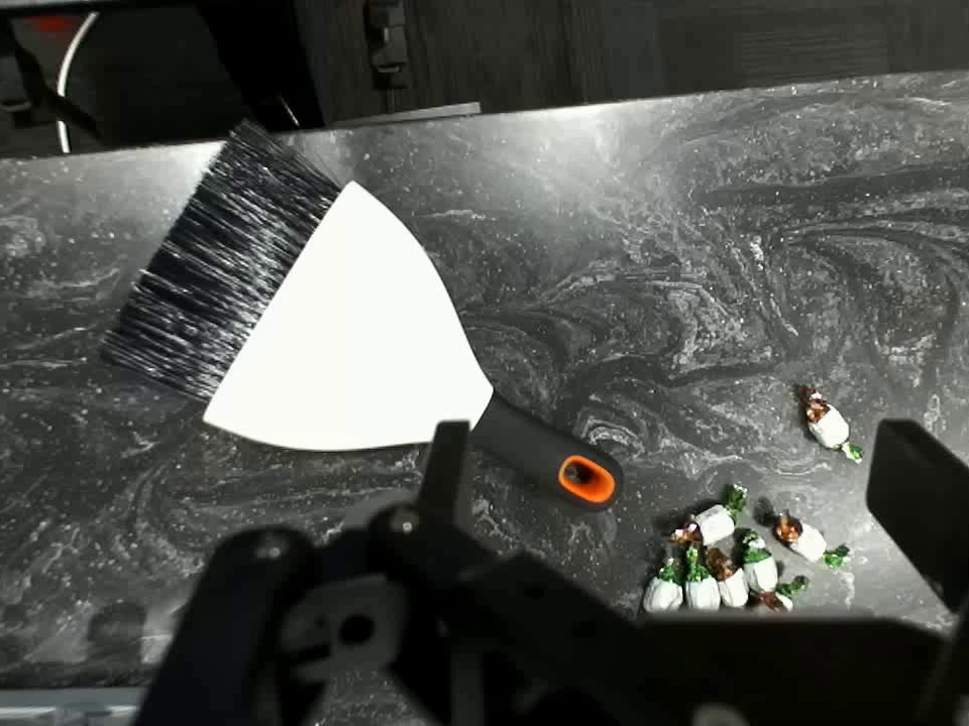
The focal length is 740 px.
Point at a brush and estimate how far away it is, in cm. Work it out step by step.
Location: (288, 321)
Edge pixels: (168, 232), (607, 505)
Apparent span = √((607 − 168)² + (505 − 232)²) = 517 px
Actual span ≈ 28.1 cm
Depth = focal length × actual span ÷ apparent span = 740 × 28.1 ÷ 517 = 40.2 cm
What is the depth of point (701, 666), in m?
0.08
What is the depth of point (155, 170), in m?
0.39
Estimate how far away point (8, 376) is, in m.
0.39
